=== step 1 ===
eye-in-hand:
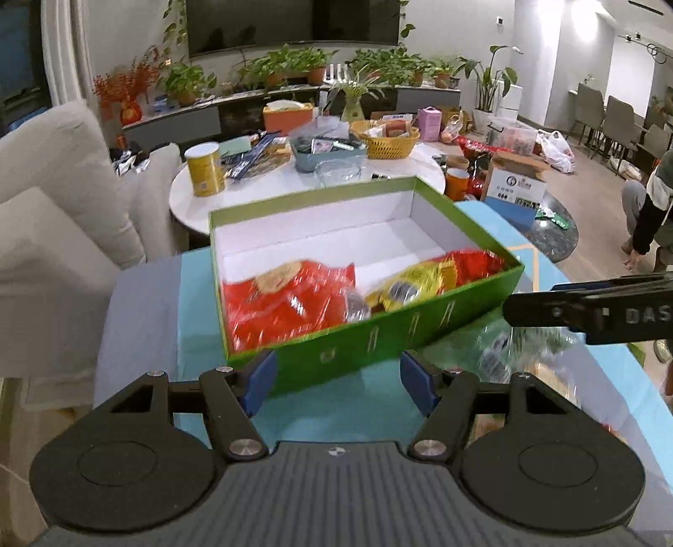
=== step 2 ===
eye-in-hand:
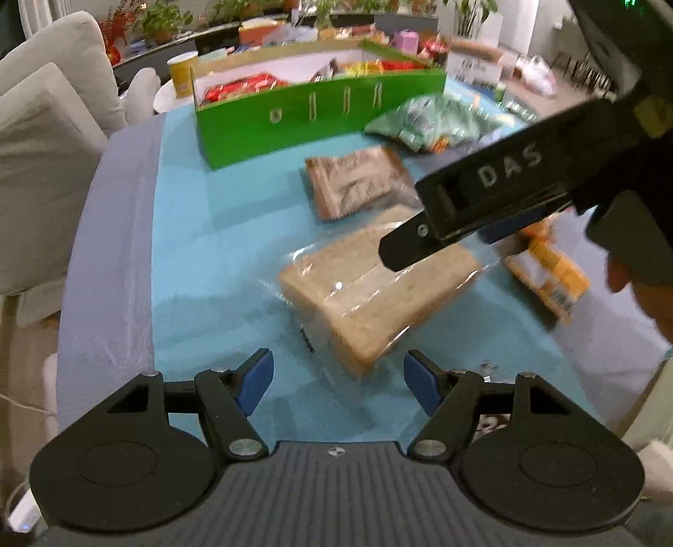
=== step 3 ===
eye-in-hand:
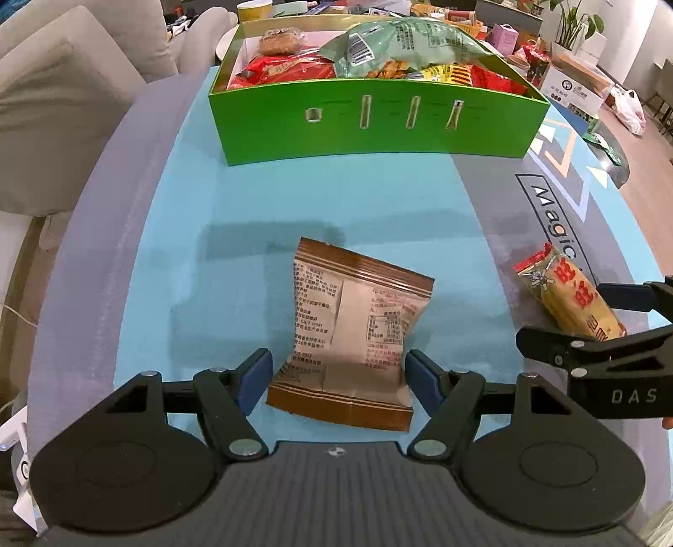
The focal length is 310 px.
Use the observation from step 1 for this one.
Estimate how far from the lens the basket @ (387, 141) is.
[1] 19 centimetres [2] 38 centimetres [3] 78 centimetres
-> 3
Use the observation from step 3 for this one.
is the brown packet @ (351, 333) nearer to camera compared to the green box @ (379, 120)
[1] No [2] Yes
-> 2
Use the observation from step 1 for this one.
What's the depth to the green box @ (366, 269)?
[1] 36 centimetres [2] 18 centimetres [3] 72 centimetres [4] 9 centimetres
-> 1
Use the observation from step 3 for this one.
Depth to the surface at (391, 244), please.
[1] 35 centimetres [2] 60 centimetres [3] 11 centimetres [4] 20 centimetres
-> 4
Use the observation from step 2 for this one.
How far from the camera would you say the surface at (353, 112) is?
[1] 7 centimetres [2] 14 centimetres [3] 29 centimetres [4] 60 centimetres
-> 3
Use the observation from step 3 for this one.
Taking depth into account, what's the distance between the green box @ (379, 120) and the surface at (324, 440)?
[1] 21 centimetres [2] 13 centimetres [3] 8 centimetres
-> 1
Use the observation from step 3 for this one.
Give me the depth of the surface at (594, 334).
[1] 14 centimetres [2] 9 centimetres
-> 1
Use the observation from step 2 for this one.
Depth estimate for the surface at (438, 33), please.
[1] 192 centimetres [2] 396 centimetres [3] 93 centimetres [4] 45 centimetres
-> 1
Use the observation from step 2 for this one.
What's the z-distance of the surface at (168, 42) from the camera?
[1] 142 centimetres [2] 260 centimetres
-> 1
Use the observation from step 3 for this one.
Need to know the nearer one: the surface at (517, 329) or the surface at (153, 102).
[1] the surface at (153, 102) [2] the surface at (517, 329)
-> 2
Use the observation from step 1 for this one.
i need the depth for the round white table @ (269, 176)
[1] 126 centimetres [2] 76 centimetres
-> 2
